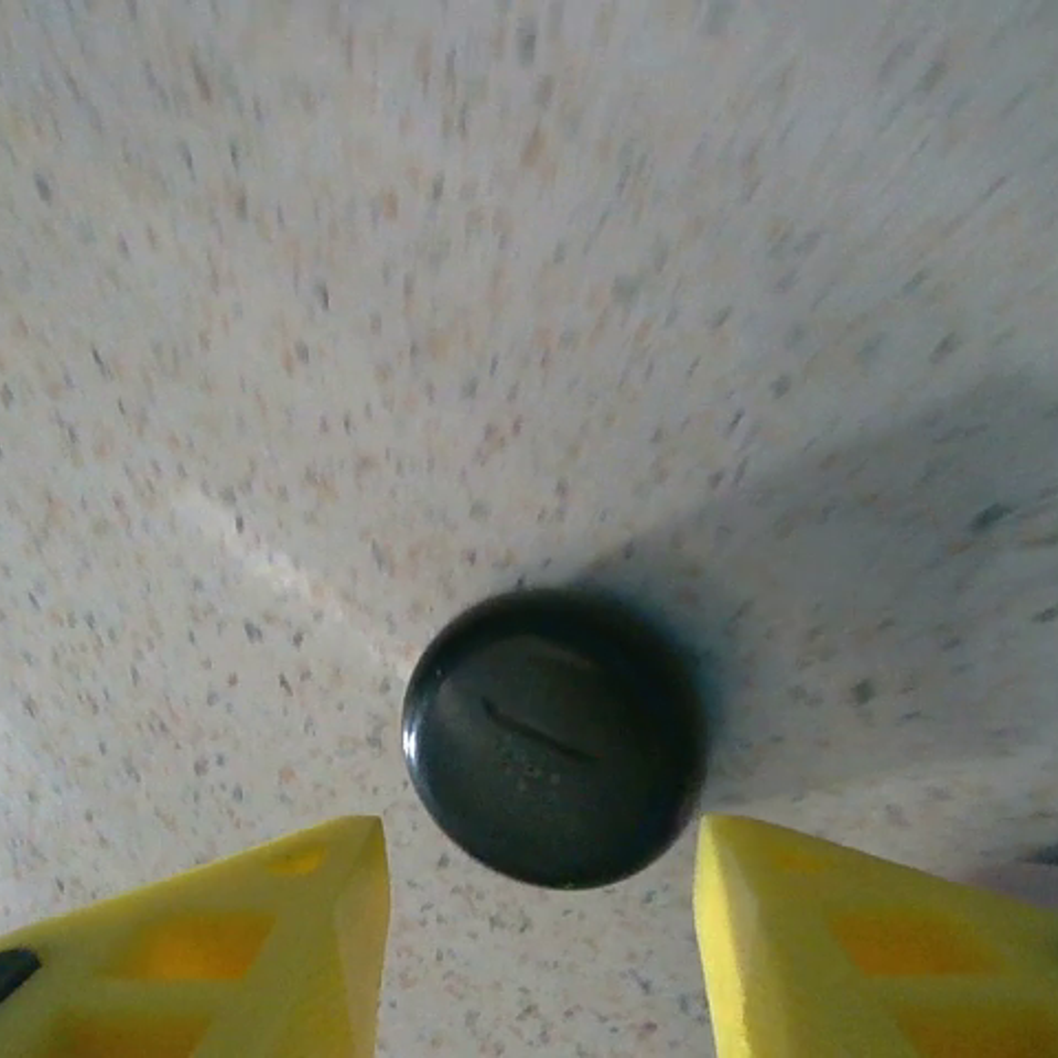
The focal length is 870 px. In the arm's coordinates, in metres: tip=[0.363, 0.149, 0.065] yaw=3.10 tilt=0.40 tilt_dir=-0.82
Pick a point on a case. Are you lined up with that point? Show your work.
Case: pixel (1026, 878)
Where the gripper would land: (610, 731)
Gap right in the picture ≈ 0.059 m
Gap up in the picture ≈ -0.022 m
Picture right, in the arm's axes = (cos(yaw), sin(yaw)) = (cos(3.10), sin(3.10)) = (-0.999, 0.042)
Picture up, in the arm's axes = (-sin(yaw), cos(yaw)) = (-0.042, -0.999)
Move = gap right * picture right + gap up * picture up = 0.059 * (-0.999, 0.042) + (-0.022) * (-0.042, -0.999) = (-0.058, 0.024) m
New position = tip + move = (0.363, 0.149) + (-0.058, 0.024) = (0.305, 0.173) m
Distance to move = sqrt((-0.058)^2 + 0.024^2) = 0.063 m
Lined up (within 0.02 m)? 0.063 >= 0.02, so no
